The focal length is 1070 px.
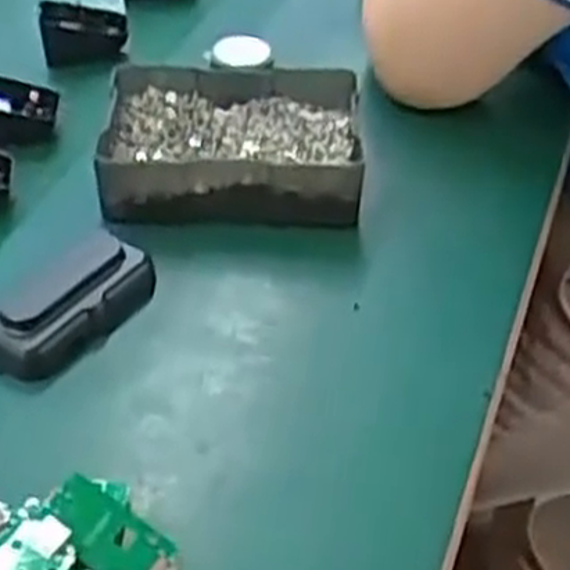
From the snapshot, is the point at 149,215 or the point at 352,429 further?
the point at 149,215

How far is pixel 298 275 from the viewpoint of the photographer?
630mm

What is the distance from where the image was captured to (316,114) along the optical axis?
708 millimetres

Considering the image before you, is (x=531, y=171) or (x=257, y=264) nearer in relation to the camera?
(x=257, y=264)

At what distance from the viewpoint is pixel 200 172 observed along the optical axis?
638 millimetres

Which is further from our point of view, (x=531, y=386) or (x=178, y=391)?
(x=531, y=386)

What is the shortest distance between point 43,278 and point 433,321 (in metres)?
0.232

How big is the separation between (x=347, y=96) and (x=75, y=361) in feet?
0.886

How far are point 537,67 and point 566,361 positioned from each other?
8.96 inches

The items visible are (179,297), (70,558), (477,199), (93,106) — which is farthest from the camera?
(93,106)

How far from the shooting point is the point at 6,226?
676 mm

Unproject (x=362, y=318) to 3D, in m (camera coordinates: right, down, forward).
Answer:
(0.043, 0.018, 0.597)

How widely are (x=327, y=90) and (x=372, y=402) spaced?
25.1 cm

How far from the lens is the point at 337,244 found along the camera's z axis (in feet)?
2.143

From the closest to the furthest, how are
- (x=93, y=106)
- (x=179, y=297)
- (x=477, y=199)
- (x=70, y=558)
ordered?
(x=70, y=558), (x=179, y=297), (x=477, y=199), (x=93, y=106)

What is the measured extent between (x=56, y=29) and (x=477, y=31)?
0.319 m

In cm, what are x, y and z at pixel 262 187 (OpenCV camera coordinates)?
(-1.3, -5.8, 64.1)

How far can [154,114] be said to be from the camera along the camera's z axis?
709mm

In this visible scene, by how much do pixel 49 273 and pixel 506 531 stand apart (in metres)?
0.744

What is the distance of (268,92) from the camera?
71.6 cm

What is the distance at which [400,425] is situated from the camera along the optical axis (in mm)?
543

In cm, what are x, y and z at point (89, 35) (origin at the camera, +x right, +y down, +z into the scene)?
(-15.3, -19.5, 83.2)

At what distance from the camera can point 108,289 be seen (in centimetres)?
58.1
